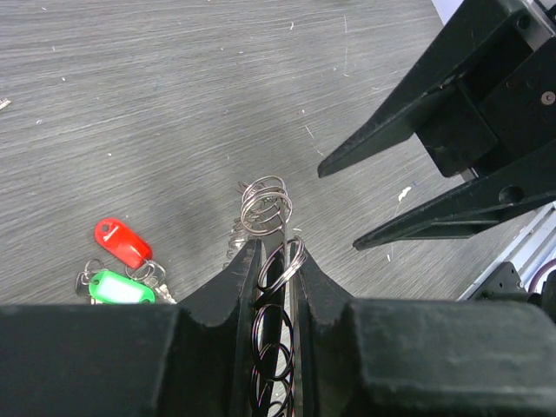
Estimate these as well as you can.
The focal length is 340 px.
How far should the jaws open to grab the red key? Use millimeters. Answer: 22 mm
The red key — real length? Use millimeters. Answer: 44 mm
